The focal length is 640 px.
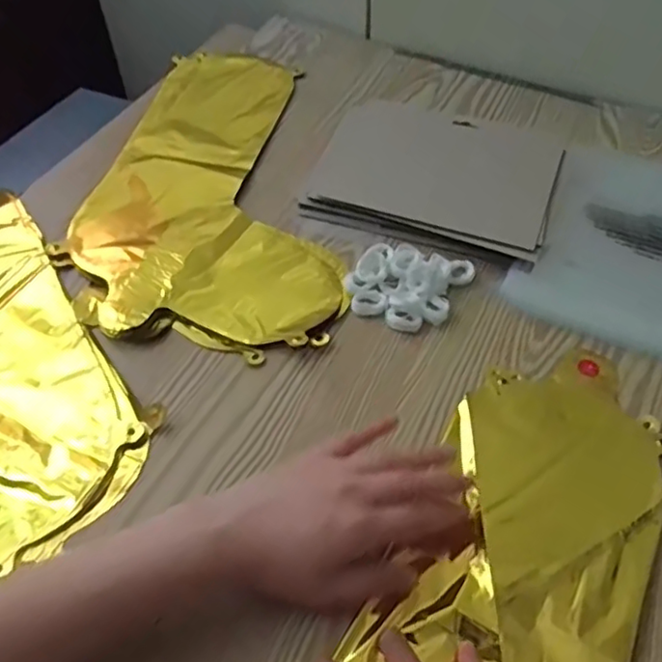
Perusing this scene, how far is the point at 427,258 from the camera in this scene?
20.41 inches

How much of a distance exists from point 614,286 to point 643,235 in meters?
0.073

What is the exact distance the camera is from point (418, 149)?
624mm

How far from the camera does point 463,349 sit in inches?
18.64

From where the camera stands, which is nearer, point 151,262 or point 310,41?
point 151,262

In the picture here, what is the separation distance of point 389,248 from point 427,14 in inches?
14.79

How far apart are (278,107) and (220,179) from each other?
0.476ft

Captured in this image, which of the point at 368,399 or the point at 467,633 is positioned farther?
the point at 368,399

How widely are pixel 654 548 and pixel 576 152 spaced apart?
0.391 meters

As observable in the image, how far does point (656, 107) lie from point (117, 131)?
59.2 cm

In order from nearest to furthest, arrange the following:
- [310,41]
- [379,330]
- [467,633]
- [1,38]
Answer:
[467,633] → [379,330] → [310,41] → [1,38]

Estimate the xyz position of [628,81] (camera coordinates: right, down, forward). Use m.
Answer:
(0.340, -0.285, 0.718)

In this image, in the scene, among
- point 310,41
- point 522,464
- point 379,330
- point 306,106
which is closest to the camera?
point 522,464

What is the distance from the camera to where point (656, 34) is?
68.9cm

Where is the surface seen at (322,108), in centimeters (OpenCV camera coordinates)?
(-0.9, -24.2, 69.1)

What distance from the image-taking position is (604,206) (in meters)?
0.572

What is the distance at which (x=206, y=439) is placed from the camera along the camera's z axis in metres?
0.429

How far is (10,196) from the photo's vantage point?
0.599 m

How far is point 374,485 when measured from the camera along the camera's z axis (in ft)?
1.151

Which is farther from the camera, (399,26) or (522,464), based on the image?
(399,26)

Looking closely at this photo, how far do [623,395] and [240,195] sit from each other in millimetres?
367

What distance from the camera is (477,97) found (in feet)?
2.316

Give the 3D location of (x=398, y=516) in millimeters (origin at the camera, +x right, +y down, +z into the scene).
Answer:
(37, 101, 347)
